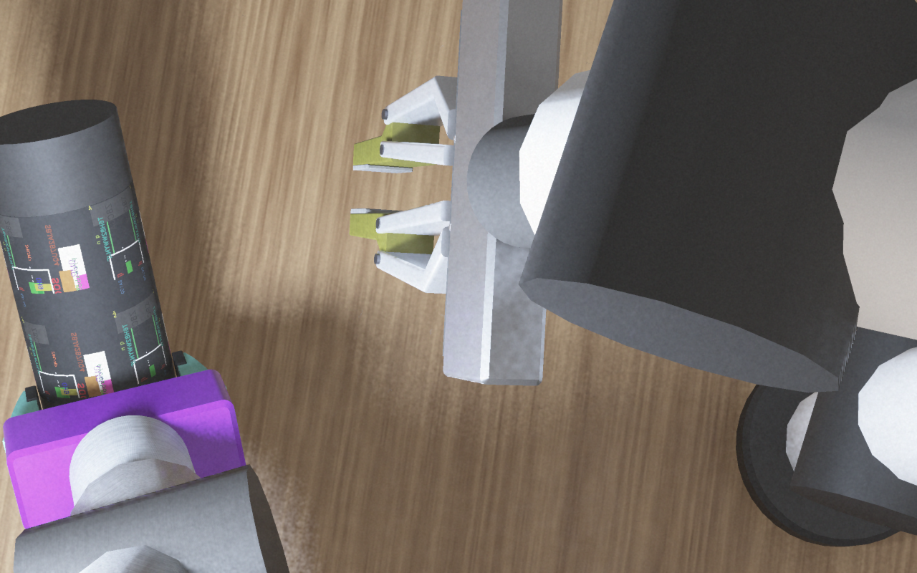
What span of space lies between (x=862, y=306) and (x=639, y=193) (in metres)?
0.07

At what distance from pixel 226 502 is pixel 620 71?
1.044 feet

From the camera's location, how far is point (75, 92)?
116.8 cm

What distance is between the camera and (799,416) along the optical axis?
1.06 meters

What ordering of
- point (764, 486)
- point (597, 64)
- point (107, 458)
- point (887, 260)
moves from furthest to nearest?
point (764, 486) → point (107, 458) → point (597, 64) → point (887, 260)

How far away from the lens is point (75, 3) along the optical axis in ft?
3.87

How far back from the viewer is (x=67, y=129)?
36.38 inches

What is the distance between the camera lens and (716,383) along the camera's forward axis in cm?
113.4

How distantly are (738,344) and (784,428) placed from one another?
625mm

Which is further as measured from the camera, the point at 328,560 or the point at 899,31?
the point at 328,560

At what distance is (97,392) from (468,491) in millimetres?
268

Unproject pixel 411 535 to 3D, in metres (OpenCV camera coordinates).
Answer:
(-0.030, 0.157, 1.120)

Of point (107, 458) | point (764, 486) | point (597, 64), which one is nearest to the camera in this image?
point (597, 64)

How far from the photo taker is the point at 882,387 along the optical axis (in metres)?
0.88

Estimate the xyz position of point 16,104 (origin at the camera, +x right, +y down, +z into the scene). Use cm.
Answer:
(-29.0, -12.0, 116.8)

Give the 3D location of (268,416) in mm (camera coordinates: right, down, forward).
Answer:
(-121, 83, 1133)

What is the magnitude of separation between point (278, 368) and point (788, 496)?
33.0cm

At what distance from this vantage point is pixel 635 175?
1.557ft

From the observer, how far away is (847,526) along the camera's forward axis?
3.556 feet

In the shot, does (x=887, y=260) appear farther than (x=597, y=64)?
No

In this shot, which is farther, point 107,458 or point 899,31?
point 107,458

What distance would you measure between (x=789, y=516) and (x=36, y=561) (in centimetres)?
51.8

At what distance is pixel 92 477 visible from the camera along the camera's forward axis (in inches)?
32.70
